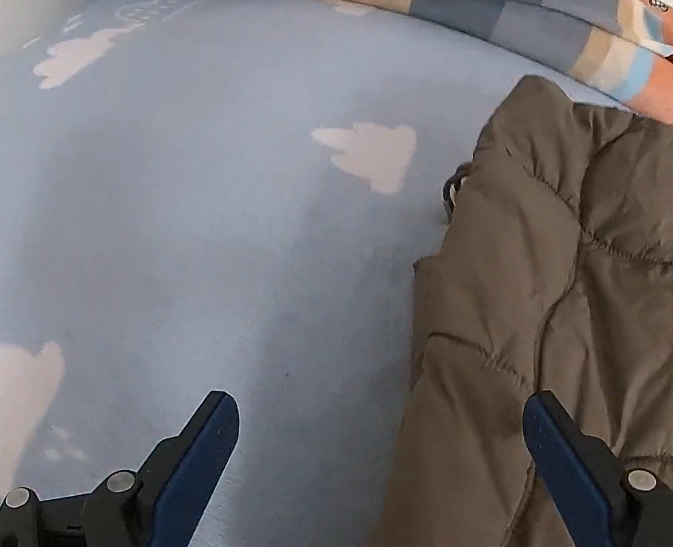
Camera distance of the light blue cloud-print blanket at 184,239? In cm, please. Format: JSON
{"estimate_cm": 23.4}

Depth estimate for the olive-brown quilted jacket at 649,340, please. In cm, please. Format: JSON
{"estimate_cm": 12.5}

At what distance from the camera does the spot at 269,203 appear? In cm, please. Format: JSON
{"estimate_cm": 25.4}

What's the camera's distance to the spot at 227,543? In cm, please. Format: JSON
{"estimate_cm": 14.9}

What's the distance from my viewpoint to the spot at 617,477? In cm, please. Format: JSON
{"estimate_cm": 6.2}

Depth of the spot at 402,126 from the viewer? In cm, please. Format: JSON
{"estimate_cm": 31.1}

